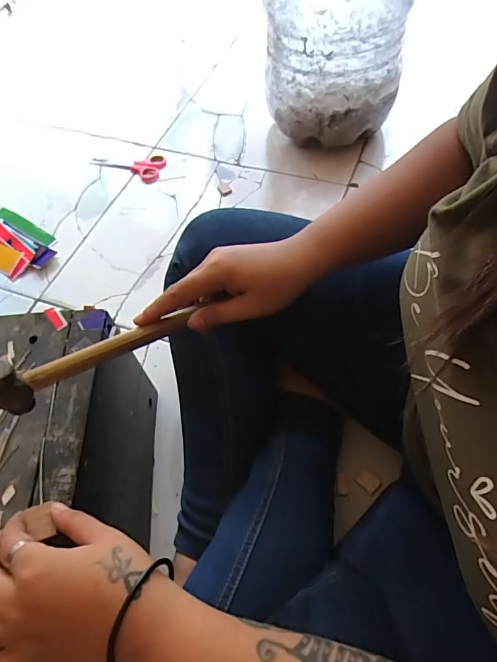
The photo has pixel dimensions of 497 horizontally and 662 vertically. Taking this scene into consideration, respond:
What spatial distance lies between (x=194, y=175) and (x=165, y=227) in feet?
0.483

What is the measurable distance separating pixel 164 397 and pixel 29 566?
0.318 metres

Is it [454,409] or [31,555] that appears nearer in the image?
[454,409]

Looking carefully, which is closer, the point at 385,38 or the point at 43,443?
the point at 43,443

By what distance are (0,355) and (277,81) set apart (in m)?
0.639

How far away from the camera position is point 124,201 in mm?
777

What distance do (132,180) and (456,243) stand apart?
714 millimetres

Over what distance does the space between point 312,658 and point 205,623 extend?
0.206ft

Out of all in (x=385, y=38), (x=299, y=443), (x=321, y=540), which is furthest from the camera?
(x=385, y=38)

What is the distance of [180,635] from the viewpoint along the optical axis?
0.238 metres

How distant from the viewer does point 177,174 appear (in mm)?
816

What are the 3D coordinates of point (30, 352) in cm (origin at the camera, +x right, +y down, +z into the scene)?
(-19.9, 1.9, 38.8)

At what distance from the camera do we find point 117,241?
28.84 inches

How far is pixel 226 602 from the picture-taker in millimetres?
308

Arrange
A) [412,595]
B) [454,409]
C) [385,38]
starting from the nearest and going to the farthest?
1. [454,409]
2. [412,595]
3. [385,38]

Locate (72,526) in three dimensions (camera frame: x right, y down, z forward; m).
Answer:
(-0.121, 0.134, 0.290)

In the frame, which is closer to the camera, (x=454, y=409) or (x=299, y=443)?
(x=454, y=409)

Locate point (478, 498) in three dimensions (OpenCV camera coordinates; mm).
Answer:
(107, 78, 197)

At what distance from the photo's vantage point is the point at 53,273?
2.301 ft

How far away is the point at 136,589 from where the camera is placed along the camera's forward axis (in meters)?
0.247

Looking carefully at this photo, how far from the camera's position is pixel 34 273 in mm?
700

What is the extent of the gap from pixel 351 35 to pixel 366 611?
0.718 meters

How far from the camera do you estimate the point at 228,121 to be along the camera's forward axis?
0.887 meters
